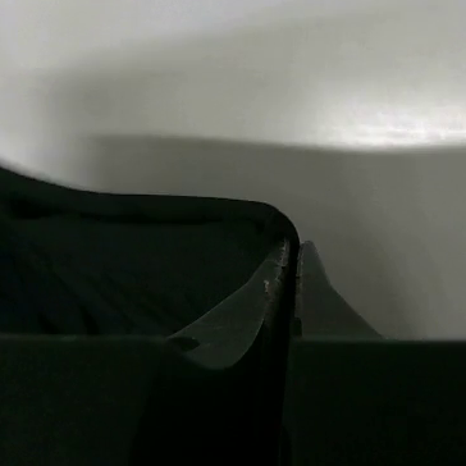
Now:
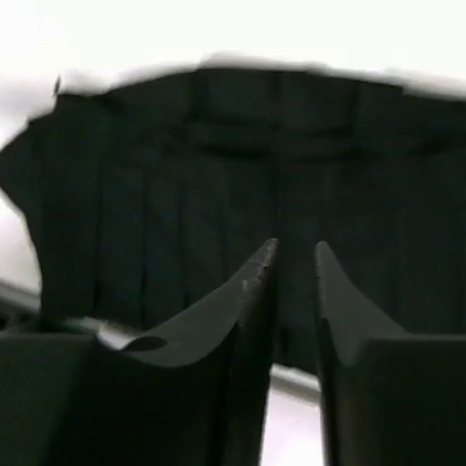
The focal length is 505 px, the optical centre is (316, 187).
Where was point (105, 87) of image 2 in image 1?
hidden
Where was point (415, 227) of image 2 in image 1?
out of view
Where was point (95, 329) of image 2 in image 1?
out of view
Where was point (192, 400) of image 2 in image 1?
on the gripper
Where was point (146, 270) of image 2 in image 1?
out of view
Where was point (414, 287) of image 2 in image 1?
out of view
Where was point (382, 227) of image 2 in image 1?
out of view
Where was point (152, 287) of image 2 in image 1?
out of view
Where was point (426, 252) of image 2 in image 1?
out of view
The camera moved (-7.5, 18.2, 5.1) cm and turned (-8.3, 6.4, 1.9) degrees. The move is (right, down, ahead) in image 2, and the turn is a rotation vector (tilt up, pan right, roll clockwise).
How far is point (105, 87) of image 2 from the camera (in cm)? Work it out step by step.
Match in image 1: hidden, so can't triangulate
Depth ≈ 39.7 cm
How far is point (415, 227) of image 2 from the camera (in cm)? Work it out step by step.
Match in image 1: out of view, so can't triangulate
Depth ≈ 30.3 cm
